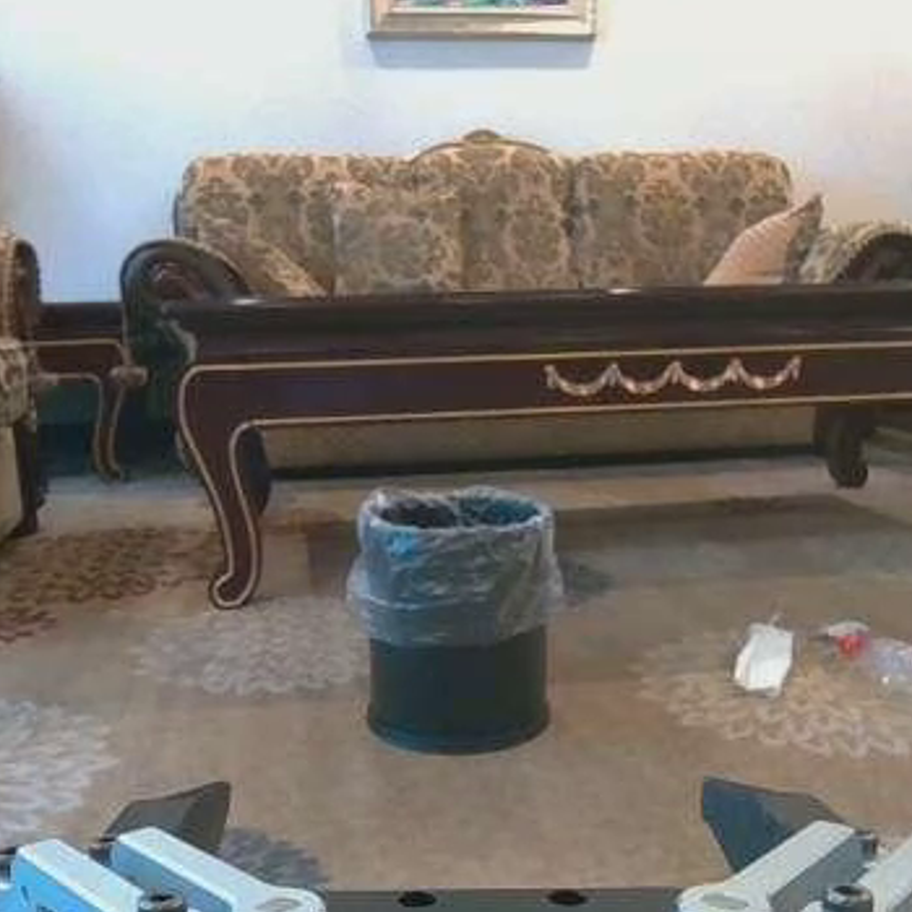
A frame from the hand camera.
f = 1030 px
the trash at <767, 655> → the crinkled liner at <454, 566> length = 0.53 m
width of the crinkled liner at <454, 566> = 0.23 m
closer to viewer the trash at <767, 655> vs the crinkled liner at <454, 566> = The crinkled liner
